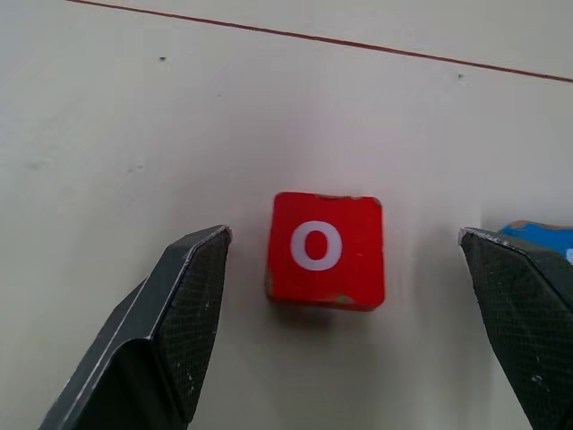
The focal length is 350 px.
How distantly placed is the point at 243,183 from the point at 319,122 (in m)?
0.035

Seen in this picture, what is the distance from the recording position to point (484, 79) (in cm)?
13.6

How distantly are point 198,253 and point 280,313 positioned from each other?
0.114 feet

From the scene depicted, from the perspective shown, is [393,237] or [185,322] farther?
[393,237]

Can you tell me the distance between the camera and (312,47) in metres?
0.139

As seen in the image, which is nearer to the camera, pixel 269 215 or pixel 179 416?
pixel 179 416

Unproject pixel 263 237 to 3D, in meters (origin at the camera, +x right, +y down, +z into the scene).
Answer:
(-0.006, 0.007, 0.107)

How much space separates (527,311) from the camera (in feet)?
0.227

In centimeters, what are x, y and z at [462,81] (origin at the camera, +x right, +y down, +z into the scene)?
(7.0, -5.2, 13.5)

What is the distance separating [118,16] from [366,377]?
0.533 ft

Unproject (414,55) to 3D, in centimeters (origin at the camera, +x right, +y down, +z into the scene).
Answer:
(5.3, -6.3, 14.0)

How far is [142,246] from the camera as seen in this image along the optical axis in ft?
0.345

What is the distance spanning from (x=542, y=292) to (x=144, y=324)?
0.238ft

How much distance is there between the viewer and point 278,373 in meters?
0.091

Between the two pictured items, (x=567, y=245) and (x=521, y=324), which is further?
(x=567, y=245)

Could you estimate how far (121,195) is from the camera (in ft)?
0.368

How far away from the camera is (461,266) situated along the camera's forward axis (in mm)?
105

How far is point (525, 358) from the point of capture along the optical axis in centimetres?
6.9

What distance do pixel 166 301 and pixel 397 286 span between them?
67 mm

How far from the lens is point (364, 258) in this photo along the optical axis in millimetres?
92

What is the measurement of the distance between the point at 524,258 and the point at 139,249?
3.85 inches
